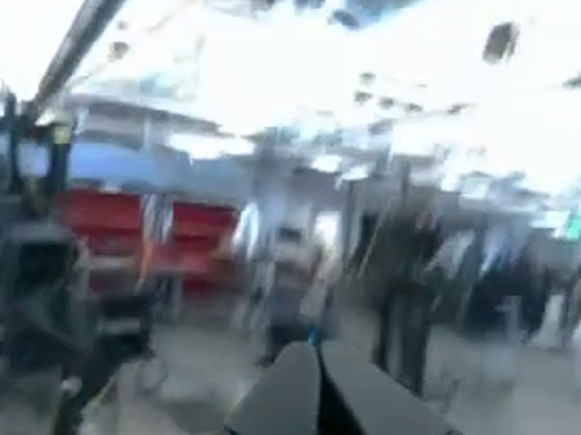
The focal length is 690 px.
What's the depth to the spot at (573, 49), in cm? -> 422.0 cm.
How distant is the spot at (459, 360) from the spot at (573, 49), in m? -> 2.090 m.
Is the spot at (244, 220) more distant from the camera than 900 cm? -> No.
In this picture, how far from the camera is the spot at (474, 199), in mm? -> 4671 mm.
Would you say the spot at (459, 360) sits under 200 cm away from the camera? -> No.
